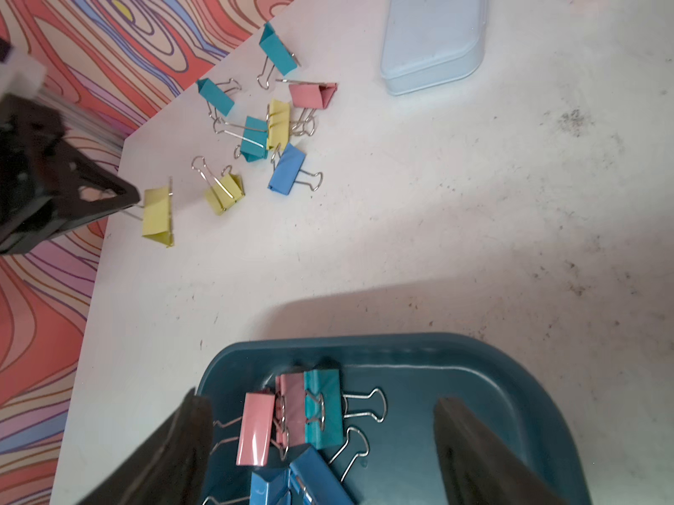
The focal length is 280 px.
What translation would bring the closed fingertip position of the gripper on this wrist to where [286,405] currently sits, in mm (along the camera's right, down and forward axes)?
(-40, 69, 140)

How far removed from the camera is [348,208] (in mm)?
291

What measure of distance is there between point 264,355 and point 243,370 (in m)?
0.029

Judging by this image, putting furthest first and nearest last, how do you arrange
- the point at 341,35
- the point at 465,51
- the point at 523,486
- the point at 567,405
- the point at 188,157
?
the point at 188,157 → the point at 341,35 → the point at 465,51 → the point at 567,405 → the point at 523,486

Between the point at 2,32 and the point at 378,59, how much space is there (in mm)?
671

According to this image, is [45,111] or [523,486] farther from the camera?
[45,111]

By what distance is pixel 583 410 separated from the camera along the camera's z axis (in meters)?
0.171

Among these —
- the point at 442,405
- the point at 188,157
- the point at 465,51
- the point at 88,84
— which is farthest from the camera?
the point at 88,84

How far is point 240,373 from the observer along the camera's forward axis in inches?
9.98

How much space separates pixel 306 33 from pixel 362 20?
0.098 metres

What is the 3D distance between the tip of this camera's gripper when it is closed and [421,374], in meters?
0.140

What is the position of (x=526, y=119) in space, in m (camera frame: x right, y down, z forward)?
(0.150, -0.098, 0.230)

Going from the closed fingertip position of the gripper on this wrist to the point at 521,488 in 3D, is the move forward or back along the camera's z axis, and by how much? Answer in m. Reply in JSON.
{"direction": "back", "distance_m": 0.036}

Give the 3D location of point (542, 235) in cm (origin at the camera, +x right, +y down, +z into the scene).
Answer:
(14.4, -1.1, 20.4)

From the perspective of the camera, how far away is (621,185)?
0.191 meters

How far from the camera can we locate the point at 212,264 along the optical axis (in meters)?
0.373

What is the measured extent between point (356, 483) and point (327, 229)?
8.09 inches

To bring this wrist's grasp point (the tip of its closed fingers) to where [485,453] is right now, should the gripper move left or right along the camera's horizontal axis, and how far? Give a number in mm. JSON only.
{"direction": "right", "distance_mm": 38}

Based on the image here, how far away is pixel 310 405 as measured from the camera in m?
0.225

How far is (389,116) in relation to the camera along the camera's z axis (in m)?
0.297

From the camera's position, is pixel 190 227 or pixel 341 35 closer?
pixel 341 35

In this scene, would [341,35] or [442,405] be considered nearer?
[442,405]

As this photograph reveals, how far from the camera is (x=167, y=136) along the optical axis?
1.789ft

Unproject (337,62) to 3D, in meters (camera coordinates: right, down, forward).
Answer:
(-0.001, -0.225, 0.359)

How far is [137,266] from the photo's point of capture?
0.465m

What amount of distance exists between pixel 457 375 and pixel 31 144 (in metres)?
0.320

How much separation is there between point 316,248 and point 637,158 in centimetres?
24.8
